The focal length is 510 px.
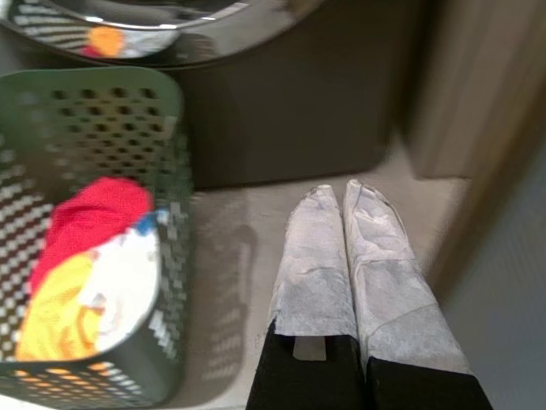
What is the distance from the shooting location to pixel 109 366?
501 mm

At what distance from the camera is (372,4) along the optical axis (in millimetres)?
632

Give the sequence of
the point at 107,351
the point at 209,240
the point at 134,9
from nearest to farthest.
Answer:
the point at 107,351
the point at 134,9
the point at 209,240

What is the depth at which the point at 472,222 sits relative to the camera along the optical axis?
45.3cm

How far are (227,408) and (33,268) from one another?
0.345 meters

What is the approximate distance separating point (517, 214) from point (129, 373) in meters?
0.409

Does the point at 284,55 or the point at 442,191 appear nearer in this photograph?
the point at 284,55

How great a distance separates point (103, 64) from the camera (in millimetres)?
667

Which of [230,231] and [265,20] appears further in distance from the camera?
[230,231]

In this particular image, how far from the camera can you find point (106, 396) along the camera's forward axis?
61.3 cm

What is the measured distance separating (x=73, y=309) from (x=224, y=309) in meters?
0.219

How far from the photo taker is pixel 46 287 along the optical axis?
71.1 cm

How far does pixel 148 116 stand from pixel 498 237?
487 millimetres

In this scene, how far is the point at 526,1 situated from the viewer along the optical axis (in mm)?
620

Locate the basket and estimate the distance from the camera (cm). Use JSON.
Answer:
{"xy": [28, 250], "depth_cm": 74.8}

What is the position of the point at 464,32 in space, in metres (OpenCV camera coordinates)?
(0.253, -0.228, 0.670)

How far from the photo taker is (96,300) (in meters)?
0.656

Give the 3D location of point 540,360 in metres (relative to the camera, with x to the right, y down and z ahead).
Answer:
(0.198, 0.115, 0.365)
